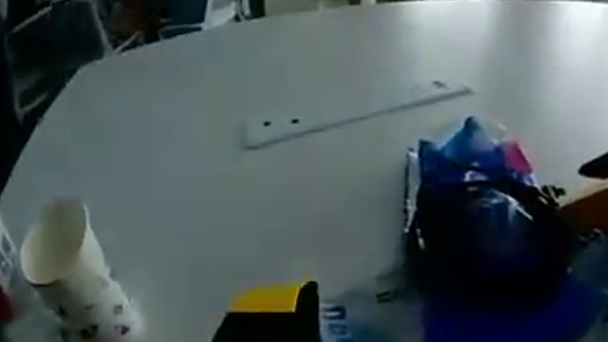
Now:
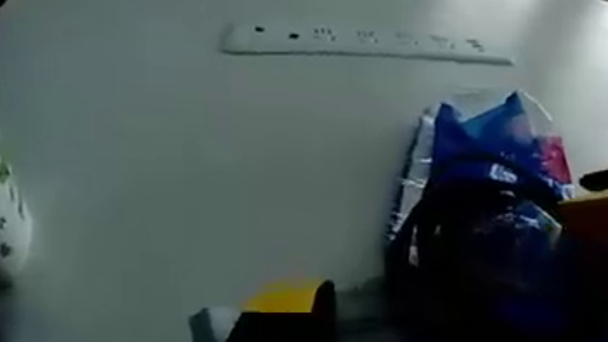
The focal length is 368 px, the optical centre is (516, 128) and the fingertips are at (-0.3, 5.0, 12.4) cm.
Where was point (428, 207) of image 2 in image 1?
[421, 213]
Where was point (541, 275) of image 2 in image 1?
[515, 235]
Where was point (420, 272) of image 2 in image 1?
[429, 252]
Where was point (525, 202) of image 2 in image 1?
[489, 190]
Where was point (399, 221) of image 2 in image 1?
[407, 227]
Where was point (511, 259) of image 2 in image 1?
[489, 229]
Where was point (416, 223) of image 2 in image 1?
[417, 226]
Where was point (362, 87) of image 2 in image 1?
[359, 145]
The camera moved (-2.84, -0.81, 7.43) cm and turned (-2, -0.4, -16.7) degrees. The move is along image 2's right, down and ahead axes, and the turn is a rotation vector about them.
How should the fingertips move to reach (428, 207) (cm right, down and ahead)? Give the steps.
Match in image 1: (421, 213)
Lens distortion: small
Without the rotation = (421, 213) rotated by (2, 0.4, 16.7) degrees = (406, 169)
Shift in y = 169 - 207 = -38 px
Pixels from centre = 169 - 128 = 41 px
Depth = (focal length * move down - pixels from centre * move ahead) / shift = (368 * (-0.81) - 41 * 7.43) / (-38) = (-298.08 - 304.63) / (-38) = -602.71 / (-38) = 15.9 cm
Right of the camera = (x - centre x) * depth / focal length = (428 - 516) * 15.9 / 368 = -3.8 cm
Down from the camera = (y - centre y) * depth / focal length = (207 - 128) * 15.9 / 368 = 3.4 cm
From the fingertips = (right, down, depth) - fingertips = (-3.8, 3.4, 15.9) - (-0.3, 5.0, 12.4) = (-3.5, -1.6, 3.5) cm
Would the fingertips close on that exact spot? no
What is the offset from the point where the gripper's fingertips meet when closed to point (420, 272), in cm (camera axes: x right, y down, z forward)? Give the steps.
Match in image 1: (429, 252)
Lens distortion: large, but it has little effect on this depth
Without the rotation = (429, 252) rotated by (2, 0.4, 16.7) degrees = (403, 208)
Shift in y = 208 - 272 = -64 px
Pixels from centre = 208 - 128 = 80 px
Depth = (focal length * move down - pixels from centre * move ahead) / shift = (368 * (-0.81) - 80 * 7.43) / (-64) = (-298.08 - 594.4) / (-64) = -892.48 / (-64) = 13.9 cm
Right of the camera ~ -3.9 cm
Down from the camera ~ 5.9 cm
From the fingertips = (right, down, depth) - fingertips = (-3.9, 5.9, 13.9) - (-0.3, 5.0, 12.4) = (-3.6, 0.9, 1.5) cm
Would the fingertips close on that exact spot? maybe
